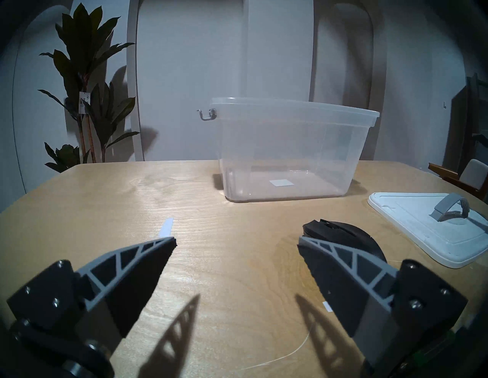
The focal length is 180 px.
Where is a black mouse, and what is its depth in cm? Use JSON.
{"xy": [338, 232], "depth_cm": 18.3}
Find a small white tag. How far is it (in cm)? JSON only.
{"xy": [278, 183], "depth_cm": 31.2}
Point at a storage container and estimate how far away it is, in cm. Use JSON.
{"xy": [287, 148], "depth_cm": 28.4}
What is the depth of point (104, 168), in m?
0.48
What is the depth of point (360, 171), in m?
0.52
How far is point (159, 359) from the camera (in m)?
0.10
